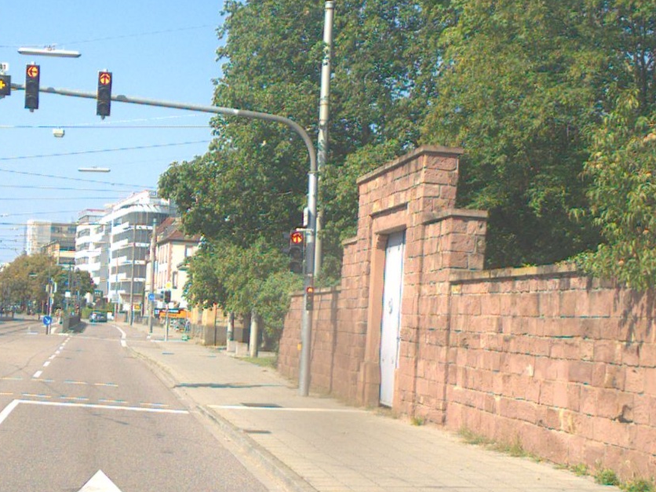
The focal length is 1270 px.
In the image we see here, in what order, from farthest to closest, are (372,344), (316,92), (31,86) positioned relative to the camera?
1. (316,92)
2. (31,86)
3. (372,344)

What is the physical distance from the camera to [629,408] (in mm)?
11533

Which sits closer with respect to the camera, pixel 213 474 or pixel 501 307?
pixel 213 474

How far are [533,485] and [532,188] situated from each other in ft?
46.5

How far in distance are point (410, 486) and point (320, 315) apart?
16.8 meters

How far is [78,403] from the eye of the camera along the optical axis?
2016cm

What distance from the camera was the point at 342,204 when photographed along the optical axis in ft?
110

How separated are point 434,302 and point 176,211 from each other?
22915 mm

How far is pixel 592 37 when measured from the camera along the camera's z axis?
953 inches

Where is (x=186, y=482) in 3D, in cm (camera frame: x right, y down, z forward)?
(-129, 206, 1144)

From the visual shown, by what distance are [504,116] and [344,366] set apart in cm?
556

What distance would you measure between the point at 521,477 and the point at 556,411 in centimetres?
199

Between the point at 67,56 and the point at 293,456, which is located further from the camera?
the point at 67,56

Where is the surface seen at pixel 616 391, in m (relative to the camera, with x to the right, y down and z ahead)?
(2.64, 1.28, 11.96)

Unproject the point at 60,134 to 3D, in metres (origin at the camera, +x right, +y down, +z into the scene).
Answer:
(-11.01, -4.39, 51.61)

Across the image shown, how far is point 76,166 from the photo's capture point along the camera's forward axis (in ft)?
221

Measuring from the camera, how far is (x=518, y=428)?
568 inches

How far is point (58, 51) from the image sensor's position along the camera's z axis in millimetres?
34462

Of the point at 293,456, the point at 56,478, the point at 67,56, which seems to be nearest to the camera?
the point at 56,478

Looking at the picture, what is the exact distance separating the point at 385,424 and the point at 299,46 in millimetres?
22062

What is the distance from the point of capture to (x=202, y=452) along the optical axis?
14.2m

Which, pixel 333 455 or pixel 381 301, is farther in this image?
pixel 381 301

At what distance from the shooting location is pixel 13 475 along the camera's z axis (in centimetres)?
1144
